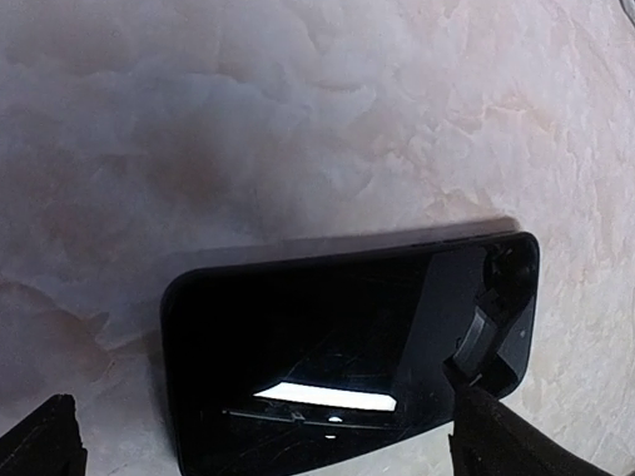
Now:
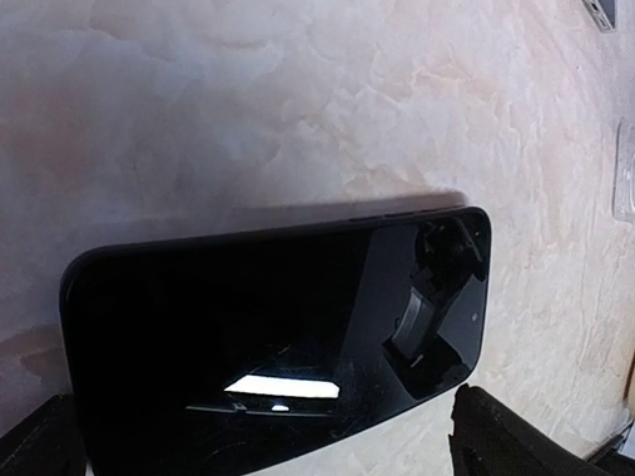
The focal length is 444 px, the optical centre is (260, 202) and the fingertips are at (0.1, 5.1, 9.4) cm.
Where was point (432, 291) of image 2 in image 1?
[496, 311]
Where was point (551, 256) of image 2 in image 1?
[604, 272]
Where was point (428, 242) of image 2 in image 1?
[496, 264]
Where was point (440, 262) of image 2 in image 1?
[506, 283]
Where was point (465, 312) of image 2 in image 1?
[517, 329]
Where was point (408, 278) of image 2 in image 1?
[474, 299]
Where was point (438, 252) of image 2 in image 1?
[506, 274]
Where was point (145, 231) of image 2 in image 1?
[261, 251]
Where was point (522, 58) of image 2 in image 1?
[578, 86]
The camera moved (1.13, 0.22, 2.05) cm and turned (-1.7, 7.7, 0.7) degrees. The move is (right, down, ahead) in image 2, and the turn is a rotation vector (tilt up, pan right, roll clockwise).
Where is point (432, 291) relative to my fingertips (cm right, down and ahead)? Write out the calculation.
In image 1: (496, 311)
Lens distortion: too large to triangulate
Depth by eye ≈ 14.0 cm
Right of the camera ≈ 5.8 cm
Down from the camera ≈ 3.0 cm
From the fingertips = (right, down, depth) − fingertips = (5.8, 3.0, 14.0) − (0.1, 5.1, 9.4) = (5.7, -2.1, 4.6) cm
Between the fingers? no
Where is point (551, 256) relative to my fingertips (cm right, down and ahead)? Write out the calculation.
In image 1: (604, 272)
Lens distortion: too large to triangulate
Depth by eye ≈ 20.3 cm
Right of the camera ≈ 15.7 cm
Down from the camera ≈ 2.9 cm
From the fingertips = (right, down, depth) − fingertips = (15.7, 2.9, 20.3) − (0.1, 5.1, 9.4) = (15.6, -2.2, 10.9) cm
Between the fingers? no
